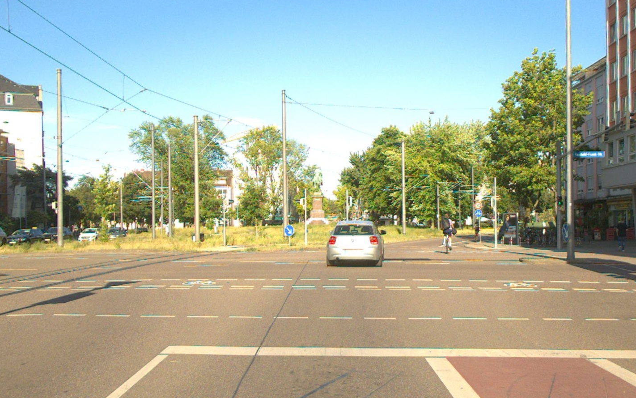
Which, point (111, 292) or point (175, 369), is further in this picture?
point (111, 292)

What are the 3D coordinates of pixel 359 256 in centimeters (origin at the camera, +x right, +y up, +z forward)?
(125, -166, 2176)

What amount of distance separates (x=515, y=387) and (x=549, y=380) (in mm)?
591

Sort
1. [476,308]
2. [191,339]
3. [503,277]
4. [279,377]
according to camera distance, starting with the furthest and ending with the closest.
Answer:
1. [503,277]
2. [476,308]
3. [191,339]
4. [279,377]

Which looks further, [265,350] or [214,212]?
[214,212]

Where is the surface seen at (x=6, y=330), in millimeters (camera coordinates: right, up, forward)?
(-4226, -1700, 9935)

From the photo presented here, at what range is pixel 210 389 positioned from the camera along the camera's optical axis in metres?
6.57

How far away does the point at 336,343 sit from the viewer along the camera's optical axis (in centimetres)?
886

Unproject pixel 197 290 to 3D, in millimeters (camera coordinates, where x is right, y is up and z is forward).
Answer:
(-2547, -1835, 15335)

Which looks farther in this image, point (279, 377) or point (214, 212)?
point (214, 212)

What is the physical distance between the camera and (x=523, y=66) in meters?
54.6

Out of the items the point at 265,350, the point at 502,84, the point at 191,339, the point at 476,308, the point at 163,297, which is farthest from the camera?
the point at 502,84

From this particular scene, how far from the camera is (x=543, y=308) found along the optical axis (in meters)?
12.2

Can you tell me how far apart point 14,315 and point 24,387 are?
5359 mm

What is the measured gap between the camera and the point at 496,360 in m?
7.85

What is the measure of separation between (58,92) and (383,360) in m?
44.3

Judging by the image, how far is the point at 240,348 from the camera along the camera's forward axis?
335 inches

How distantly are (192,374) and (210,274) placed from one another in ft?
40.4

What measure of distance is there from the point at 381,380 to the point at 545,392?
153 centimetres

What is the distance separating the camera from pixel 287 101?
187 feet

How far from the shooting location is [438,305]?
1266 centimetres

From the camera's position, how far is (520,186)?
64.9 m

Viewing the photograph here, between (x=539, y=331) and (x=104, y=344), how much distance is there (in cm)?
578
